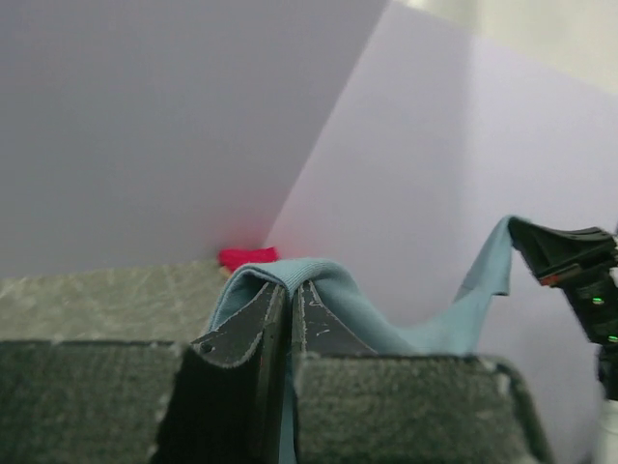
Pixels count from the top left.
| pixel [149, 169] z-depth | 84.1 cm. |
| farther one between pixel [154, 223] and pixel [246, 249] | Pixel [246, 249]. |
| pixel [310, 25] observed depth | 88.7 cm. |
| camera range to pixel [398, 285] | 100.7 cm. |
